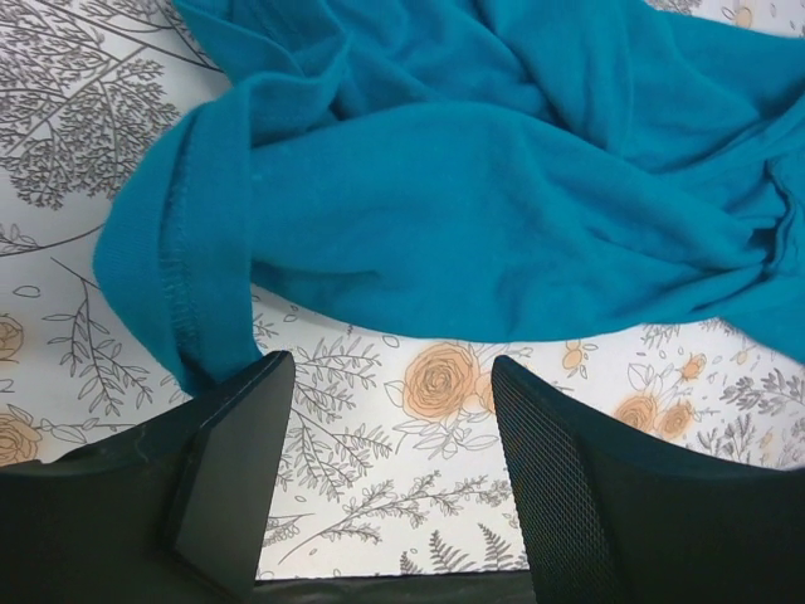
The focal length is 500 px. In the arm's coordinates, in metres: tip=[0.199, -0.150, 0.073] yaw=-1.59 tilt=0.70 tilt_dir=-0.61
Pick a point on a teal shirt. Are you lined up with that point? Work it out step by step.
Teal shirt: pixel (482, 170)
Spot straight below the gripper: (340, 320)
Error right in the picture ≈ 0.053 m
Error up in the picture ≈ 0.055 m
Picture right, in the arm's axes = (cos(yaw), sin(yaw)) = (cos(-1.59), sin(-1.59)) = (-0.019, -1.000)
Picture up, in the arm's axes = (-sin(yaw), cos(yaw)) = (1.000, -0.019)
Move = error right × picture right + error up × picture up = 0.053 × (-0.019, -1.000) + 0.055 × (1.000, -0.019) = (0.054, -0.054) m
New position = tip + move = (0.199, -0.150) + (0.054, -0.054) = (0.253, -0.204) m
Length of the move = √(0.054² + (-0.054)²) = 0.076 m
Lined up (within 0.02 m)? 0.076 ≥ 0.02, so no
